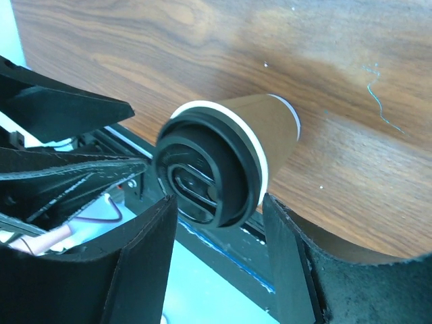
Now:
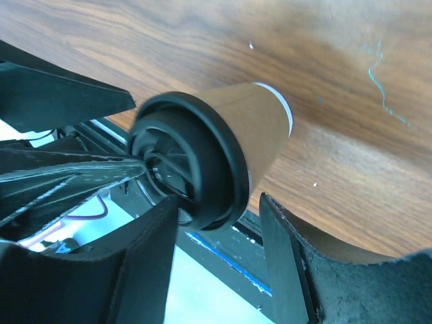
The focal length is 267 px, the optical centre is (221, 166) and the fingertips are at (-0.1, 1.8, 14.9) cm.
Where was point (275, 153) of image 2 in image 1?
[285, 156]
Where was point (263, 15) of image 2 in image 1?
[277, 39]
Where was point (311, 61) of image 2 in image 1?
[318, 78]
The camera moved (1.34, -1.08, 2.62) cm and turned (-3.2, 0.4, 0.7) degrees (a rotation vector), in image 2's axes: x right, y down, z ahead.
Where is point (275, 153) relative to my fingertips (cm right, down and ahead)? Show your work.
In image 1: (285, 156)
Lens distortion: small
With the camera's turn undone = (285, 156) rotated by (3.2, -0.4, -0.7) degrees = (283, 140)
Parallax in y = 140 - 153 = -13 px
Pixels from centre = 140 - 166 = -26 px
Depth = (focal length * move down - pixels from centre * move ahead) / parallax = (267 * (-1.08) - (-26) * 2.62) / (-13) = (-288.36 - (-68.12)) / (-13) = -220.24 / (-13) = 16.9 cm
Right of the camera = (x - centre x) * depth / focal length = (275 - 221) * 16.9 / 267 = 3.4 cm
Down from the camera = (y - centre y) * depth / focal length = (153 - 166) * 16.9 / 267 = -0.8 cm
Offset = (right, down, depth) - fingertips = (3.4, -0.8, 16.9) - (-0.1, 1.8, 14.9) = (3.5, -2.6, 2.0) cm
Between the fingers? no
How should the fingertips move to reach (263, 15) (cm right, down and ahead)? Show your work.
In image 1: (277, 39)
Lens distortion: small
With the camera's turn undone = (277, 39) rotated by (3.2, -0.4, -0.7) degrees = (275, 20)
Parallax in x = 275 - 263 = 12 px
Pixels from centre = 275 - 221 = 54 px
Depth = (focal length * move right - pixels from centre * move ahead) / parallax = (267 * 1.34 - 54 * 2.62) / 12 = (357.78 - 141.48) / 12 = 216.3 / 12 = 18.0 cm
Right of the camera = (x - centre x) * depth / focal length = (263 - 221) * 18.0 / 267 = 2.8 cm
Down from the camera = (y - centre y) * depth / focal length = (15 - 166) * 18.0 / 267 = -10.2 cm
Offset = (right, down, depth) - fingertips = (2.8, -10.2, 18.0) - (-0.1, 1.8, 14.9) = (2.9, -12.0, 3.1) cm
Between the fingers? no
